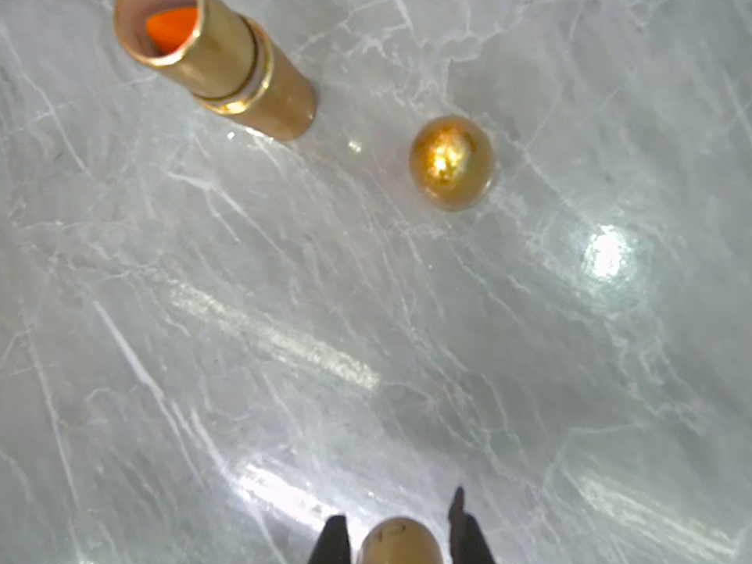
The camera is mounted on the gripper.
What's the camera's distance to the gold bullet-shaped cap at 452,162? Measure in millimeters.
100 millimeters
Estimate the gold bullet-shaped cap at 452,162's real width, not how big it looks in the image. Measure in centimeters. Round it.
2 centimeters
